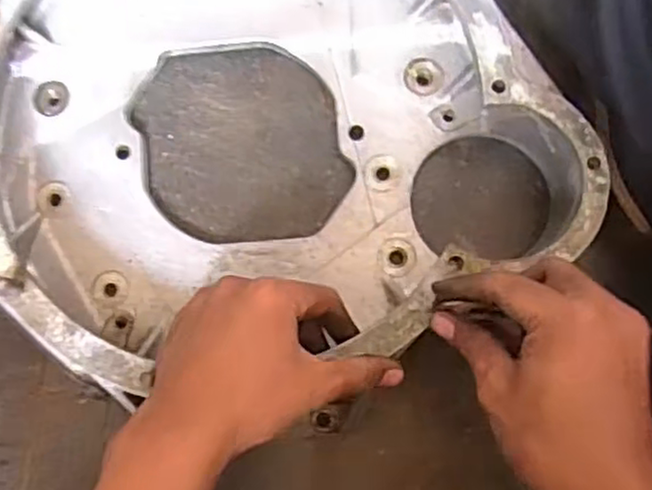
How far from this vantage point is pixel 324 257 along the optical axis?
18.93 inches

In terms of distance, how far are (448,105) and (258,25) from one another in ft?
0.482

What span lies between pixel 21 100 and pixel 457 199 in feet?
1.039

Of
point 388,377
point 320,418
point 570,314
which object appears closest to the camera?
point 570,314

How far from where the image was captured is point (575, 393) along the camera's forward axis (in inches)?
12.80

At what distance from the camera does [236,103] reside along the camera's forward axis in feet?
1.671

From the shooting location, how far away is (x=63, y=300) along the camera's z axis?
0.478 meters

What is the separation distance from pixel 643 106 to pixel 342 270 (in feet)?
0.690

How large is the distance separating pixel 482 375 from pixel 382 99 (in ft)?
0.723

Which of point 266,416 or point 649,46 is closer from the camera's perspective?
point 266,416

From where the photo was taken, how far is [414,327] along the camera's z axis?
1.364 feet

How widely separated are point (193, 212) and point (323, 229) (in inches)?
3.67

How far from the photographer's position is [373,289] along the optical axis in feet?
1.559

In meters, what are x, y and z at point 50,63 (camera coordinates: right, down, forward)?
(-0.198, -0.129, 0.495)

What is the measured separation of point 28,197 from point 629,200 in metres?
0.404

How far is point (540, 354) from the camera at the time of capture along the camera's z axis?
0.336 metres

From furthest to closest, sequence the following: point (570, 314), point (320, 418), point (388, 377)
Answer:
point (320, 418) → point (388, 377) → point (570, 314)

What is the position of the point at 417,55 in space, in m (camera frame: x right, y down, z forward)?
(0.063, -0.131, 0.497)

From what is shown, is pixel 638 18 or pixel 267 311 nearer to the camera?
pixel 267 311

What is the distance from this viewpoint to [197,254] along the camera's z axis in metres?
0.480

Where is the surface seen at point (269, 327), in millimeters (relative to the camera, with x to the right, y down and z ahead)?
(-30, 43, 365)

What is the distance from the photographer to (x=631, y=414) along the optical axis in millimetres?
328

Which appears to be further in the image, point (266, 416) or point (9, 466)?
point (9, 466)
